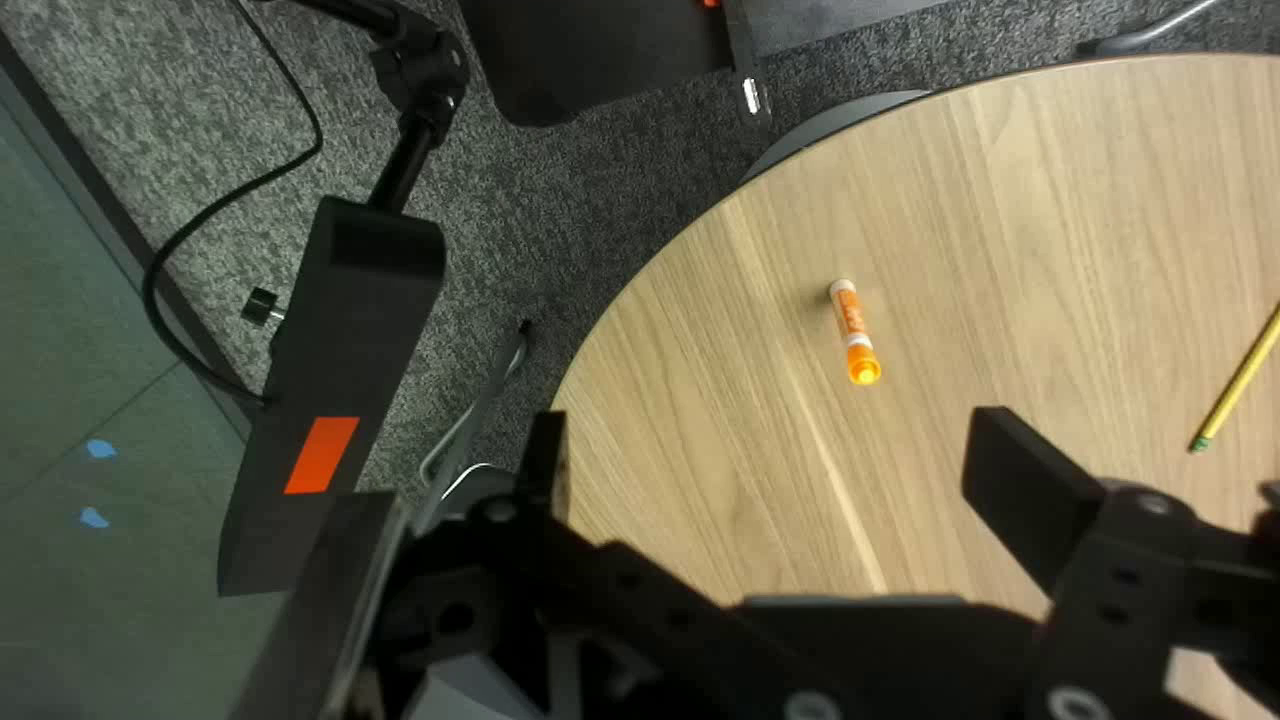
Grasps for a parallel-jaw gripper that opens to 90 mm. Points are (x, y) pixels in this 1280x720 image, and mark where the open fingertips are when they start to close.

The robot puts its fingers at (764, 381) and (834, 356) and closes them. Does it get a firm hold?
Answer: No

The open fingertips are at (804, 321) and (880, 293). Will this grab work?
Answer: No

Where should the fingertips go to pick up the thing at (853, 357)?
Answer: [[828, 350], [886, 334]]

